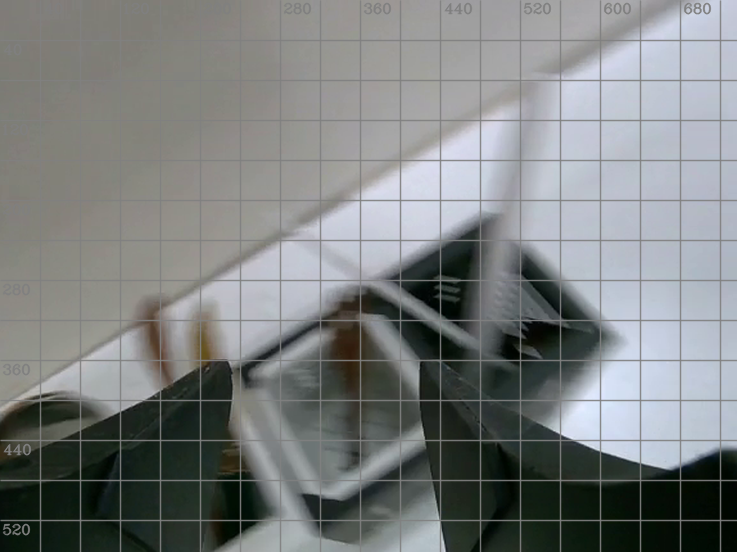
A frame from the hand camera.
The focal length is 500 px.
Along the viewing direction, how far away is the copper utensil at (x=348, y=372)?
approx. 29.6 cm
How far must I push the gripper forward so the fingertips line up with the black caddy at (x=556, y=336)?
approx. 8.2 cm
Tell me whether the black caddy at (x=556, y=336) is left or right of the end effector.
right
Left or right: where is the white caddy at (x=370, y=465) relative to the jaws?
right
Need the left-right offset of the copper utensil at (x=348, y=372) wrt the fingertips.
right: 1.0 cm
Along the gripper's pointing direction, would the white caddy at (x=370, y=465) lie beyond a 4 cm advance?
nope
